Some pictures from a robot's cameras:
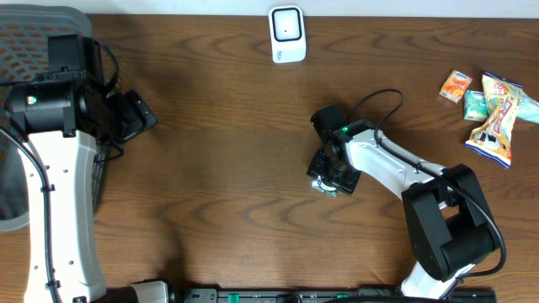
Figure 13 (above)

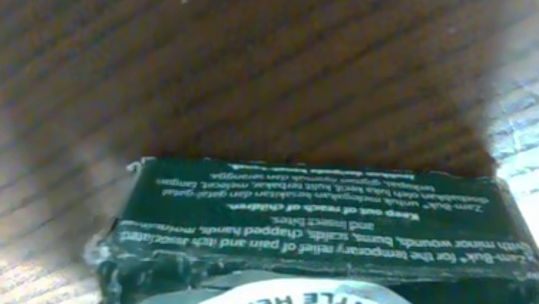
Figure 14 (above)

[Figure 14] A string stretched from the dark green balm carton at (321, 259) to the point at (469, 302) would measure 2.1 centimetres.
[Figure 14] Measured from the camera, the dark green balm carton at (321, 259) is 6.1 centimetres away.
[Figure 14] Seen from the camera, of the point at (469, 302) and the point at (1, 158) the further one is the point at (1, 158).
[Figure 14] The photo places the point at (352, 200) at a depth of 7.2 centimetres.
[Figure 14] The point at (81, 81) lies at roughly 7.6 centimetres from the camera.
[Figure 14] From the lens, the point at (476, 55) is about 6.9 centimetres away.
